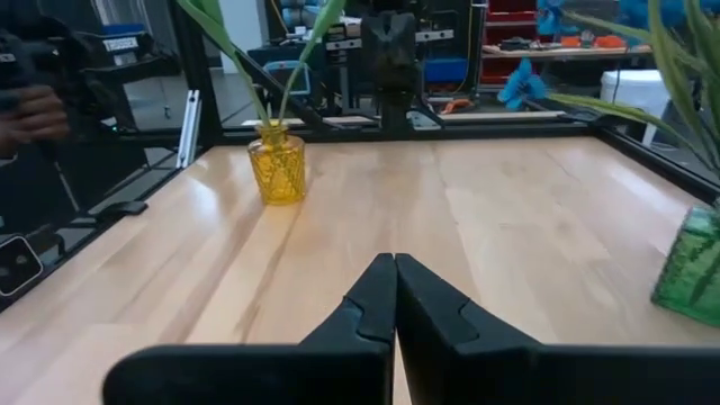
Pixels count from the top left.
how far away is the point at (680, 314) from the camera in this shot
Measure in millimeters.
Roughly 284 millimeters.

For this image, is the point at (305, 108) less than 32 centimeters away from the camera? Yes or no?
No.

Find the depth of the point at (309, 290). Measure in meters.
Roughly 0.330 meters.

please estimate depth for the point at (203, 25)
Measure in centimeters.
Roughly 34.2 centimeters.

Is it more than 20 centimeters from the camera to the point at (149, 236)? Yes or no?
Yes.

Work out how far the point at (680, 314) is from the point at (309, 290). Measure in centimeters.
Roughly 30.1 centimeters.

